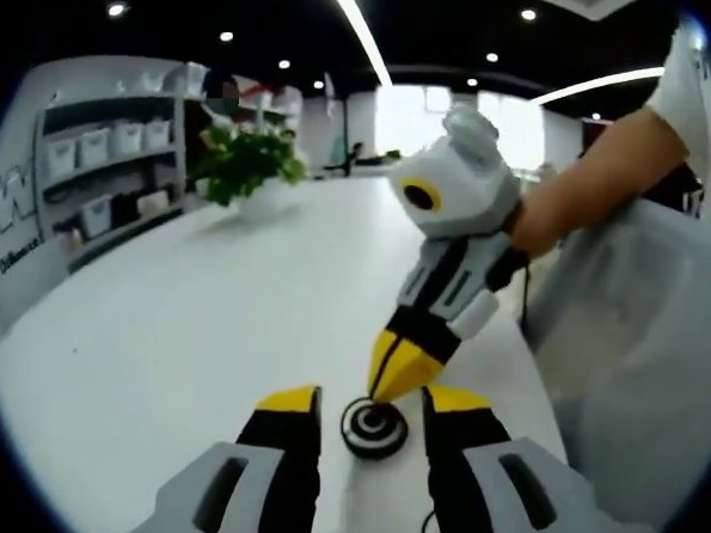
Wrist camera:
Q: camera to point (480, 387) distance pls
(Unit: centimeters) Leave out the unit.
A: 18.2
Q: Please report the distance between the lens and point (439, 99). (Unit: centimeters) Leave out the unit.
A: 410.7
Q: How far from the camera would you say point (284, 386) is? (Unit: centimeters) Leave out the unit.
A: 19.9
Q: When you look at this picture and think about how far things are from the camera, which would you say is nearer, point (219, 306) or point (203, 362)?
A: point (203, 362)
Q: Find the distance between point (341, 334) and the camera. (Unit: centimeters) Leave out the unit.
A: 26.4
